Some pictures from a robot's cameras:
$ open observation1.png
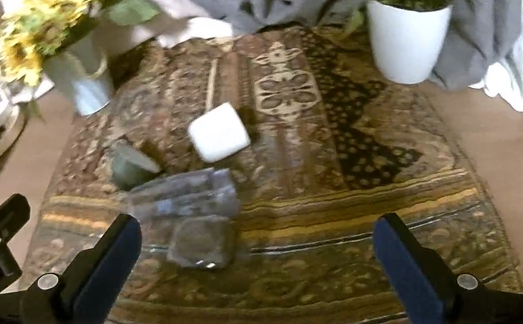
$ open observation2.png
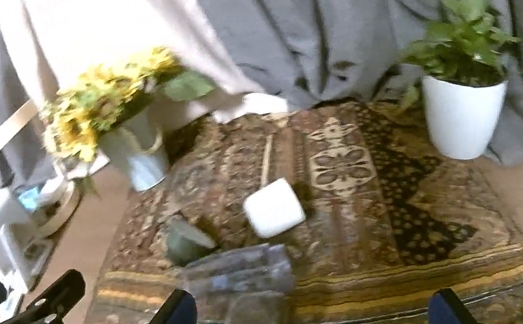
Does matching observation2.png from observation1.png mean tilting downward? no
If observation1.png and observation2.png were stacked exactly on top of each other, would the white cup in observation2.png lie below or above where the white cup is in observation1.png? below
